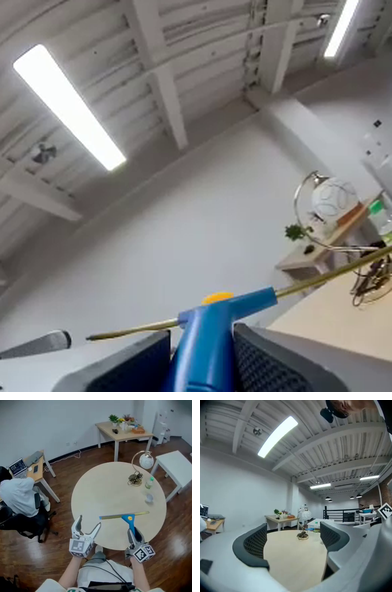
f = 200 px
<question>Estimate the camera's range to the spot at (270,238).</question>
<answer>2.4 meters.</answer>
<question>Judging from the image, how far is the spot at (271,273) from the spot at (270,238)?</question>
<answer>0.4 meters.</answer>
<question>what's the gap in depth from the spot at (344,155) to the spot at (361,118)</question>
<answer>0.5 meters.</answer>
